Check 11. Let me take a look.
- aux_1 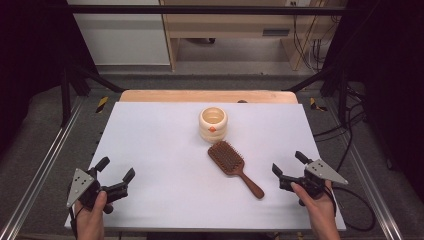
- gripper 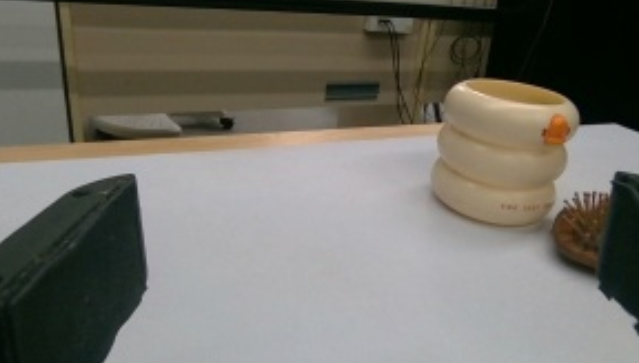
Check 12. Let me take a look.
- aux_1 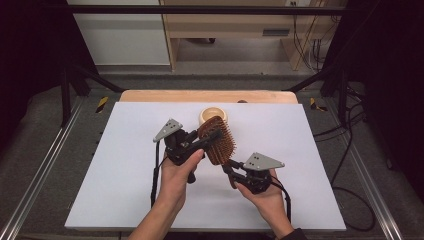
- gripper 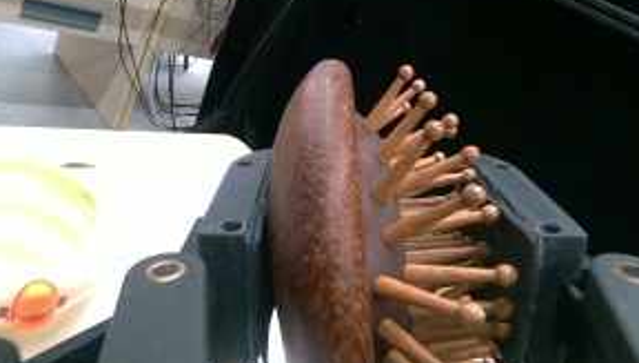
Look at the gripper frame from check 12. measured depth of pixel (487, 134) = 123.5 cm
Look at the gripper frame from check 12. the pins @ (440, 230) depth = 9.3 cm
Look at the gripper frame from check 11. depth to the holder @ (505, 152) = 35.7 cm
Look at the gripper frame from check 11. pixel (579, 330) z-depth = 28.0 cm
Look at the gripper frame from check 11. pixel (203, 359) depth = 23.5 cm
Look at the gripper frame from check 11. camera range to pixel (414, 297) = 29.4 cm
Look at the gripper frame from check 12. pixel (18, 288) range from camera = 19.9 cm
